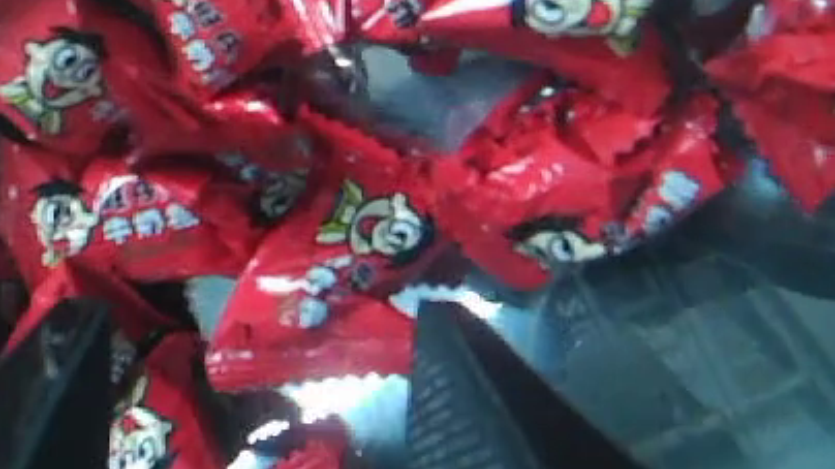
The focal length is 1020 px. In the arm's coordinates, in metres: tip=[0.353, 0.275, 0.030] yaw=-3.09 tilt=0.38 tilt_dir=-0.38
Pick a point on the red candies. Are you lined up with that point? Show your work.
Red candies: at (337, 265)
Going straight down, the gripper lands at: (303, 320)
Error right in the picture ≈ 0.004 m
Error up in the picture ≈ 0.007 m
Picture right, in the arm's axes = (cos(yaw), sin(yaw)) = (cos(-3.09), sin(-3.09)) = (-0.999, -0.052)
Picture up, in the arm's axes = (-sin(yaw), cos(yaw)) = (0.052, -0.999)
Move = error right × picture right + error up × picture up = 0.004 × (-0.999, -0.052) + 0.007 × (0.052, -0.999) = (-0.004, -0.007) m
New position = tip + move = (0.353, 0.275) + (-0.004, -0.007) = (0.349, 0.268) m
Length of the move = √((-0.004)² + (-0.007)²) = 0.008 m
Lined up (within 0.02 m)? 0.008 < 0.02, so yes
